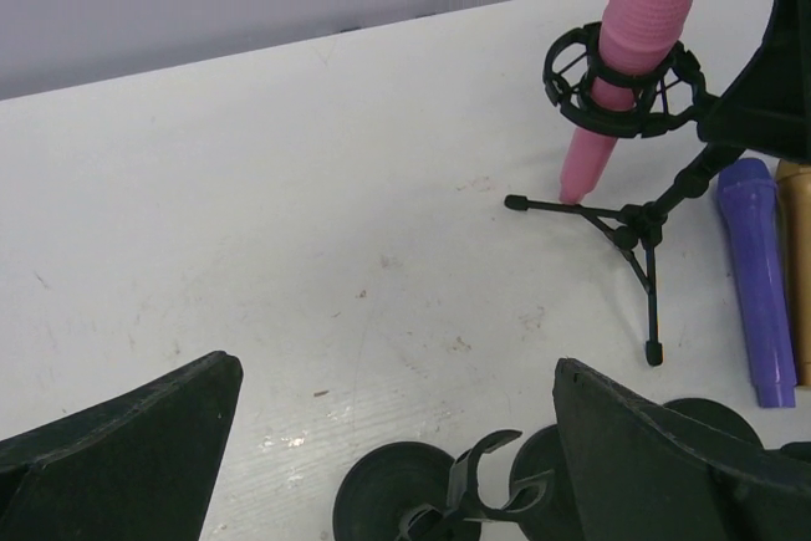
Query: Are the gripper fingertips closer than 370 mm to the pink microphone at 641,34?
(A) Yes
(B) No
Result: (A) Yes
